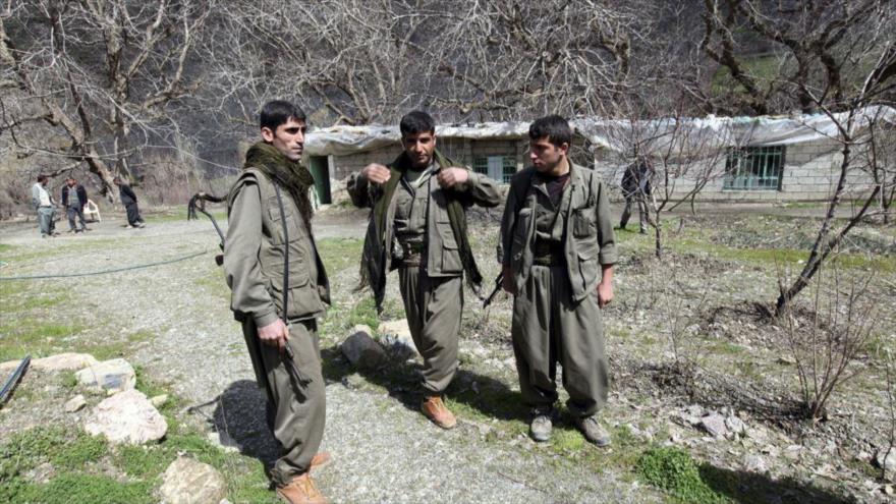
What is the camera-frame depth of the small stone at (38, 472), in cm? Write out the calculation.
Opposite edges: (26, 479), (53, 466)
Physical span across the line of sight ≈ 16.0 cm
Apparent span = sqrt((53 - 26)^2 + (479 - 466)^2) = 30 px
Focal length ≈ 490 px
Distance = focal length * physical span / apparent span = 490 * 16.0 / 30 = 261.3 cm
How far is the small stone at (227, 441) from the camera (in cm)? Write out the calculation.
Opposite edges: (207, 433), (240, 451)
Physical span across the line of sight ≈ 23.5 cm
Apparent span = sqrt((240 - 207)^2 + (451 - 433)^2) = 38 px
Distance = focal length * physical span / apparent span = 490 * 23.5 / 38 = 303.0 cm
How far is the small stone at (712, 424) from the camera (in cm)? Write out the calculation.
Opposite edges: (700, 425), (726, 425)
Physical span across the line of sight ≈ 15.8 cm
Apparent span = 726 - 700 = 26 px
Distance = focal length * physical span / apparent span = 490 * 15.8 / 26 = 297.8 cm
